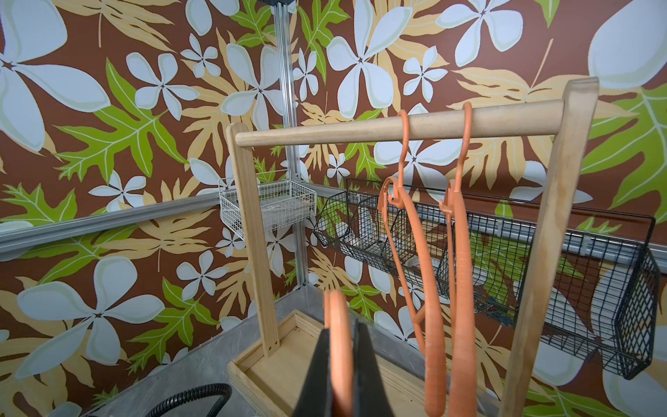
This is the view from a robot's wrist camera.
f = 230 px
(1) Between the spot at <284, 317> and the spot at <513, 271>, what's closest to the camera?
Solution: the spot at <513, 271>
(2) Between the spot at <310, 83> and the spot at <368, 397>, what's closest to the camera?
Solution: the spot at <368, 397>
(3) Between the spot at <127, 29> and the spot at <482, 38>, what's closest to the camera?
Solution: the spot at <482, 38>
(4) If I'm looking through this camera, how far away is the spot at <368, 153>?
Solution: roughly 64.8cm
(5) Checking: how far is the spot at <284, 317> from the spot at <127, 29>?
Solution: roughly 82.6cm
(6) What's the spatial distance between the spot at <482, 38> and the spot at <368, 153>?
Solution: roughly 31.9cm
(7) need distance the spot at <513, 271> to the spot at <368, 397>
Solution: roughly 54.3cm
